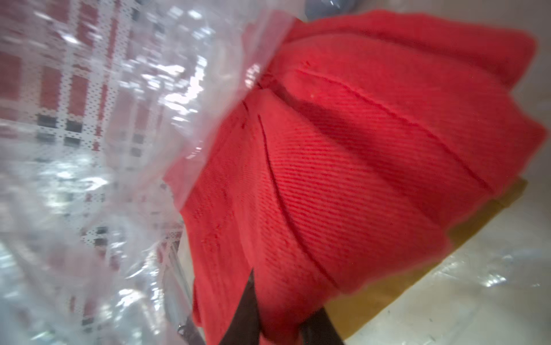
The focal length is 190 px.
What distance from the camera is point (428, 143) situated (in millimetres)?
63

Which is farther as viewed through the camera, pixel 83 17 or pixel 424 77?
pixel 83 17

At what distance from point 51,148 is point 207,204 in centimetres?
40.7

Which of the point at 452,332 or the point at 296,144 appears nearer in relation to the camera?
the point at 296,144

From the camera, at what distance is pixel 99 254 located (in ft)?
1.585

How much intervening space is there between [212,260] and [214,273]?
11 millimetres

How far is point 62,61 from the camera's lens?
34.6cm

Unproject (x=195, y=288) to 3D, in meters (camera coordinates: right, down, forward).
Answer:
(-0.087, 0.118, 0.207)

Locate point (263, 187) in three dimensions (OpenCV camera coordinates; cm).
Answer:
(-0.6, 0.7, 8.3)

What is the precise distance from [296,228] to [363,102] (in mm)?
52

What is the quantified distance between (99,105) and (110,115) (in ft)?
0.076

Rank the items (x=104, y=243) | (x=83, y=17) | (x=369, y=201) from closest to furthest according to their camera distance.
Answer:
(x=369, y=201), (x=83, y=17), (x=104, y=243)

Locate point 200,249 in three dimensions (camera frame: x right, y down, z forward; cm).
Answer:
(-7.9, 7.7, 20.1)

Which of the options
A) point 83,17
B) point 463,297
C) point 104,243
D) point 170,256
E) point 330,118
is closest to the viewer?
point 330,118

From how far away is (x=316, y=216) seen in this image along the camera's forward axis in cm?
6.7

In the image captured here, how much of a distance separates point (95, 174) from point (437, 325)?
60.3cm

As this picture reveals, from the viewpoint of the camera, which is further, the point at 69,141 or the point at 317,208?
the point at 69,141

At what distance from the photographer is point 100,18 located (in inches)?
14.06

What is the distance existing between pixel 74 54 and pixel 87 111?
0.094m

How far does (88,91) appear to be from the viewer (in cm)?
37.8

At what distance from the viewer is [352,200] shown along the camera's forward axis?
0.064 metres

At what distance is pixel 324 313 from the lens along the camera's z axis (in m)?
0.067

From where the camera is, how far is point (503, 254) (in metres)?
0.126
